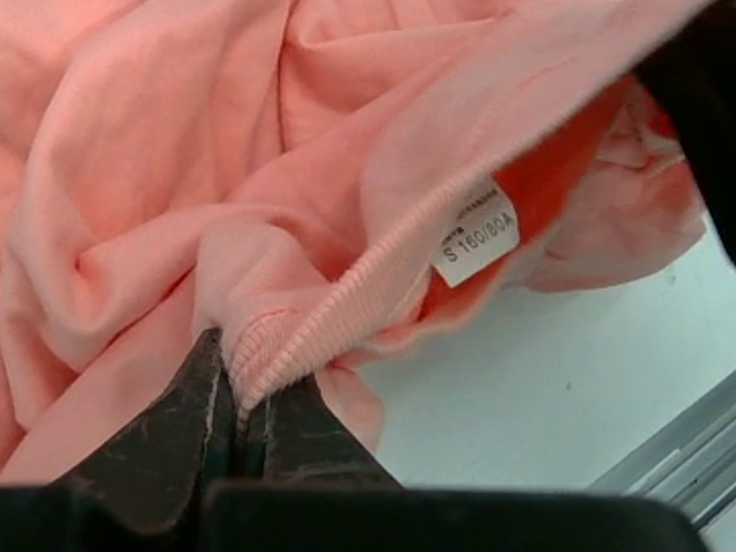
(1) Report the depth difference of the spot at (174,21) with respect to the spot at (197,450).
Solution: 123 mm
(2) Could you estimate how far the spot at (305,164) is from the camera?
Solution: 241 mm
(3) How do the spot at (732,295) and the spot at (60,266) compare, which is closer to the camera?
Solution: the spot at (60,266)
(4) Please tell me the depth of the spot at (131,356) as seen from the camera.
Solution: 197 mm
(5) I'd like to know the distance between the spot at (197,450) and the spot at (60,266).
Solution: 126 mm
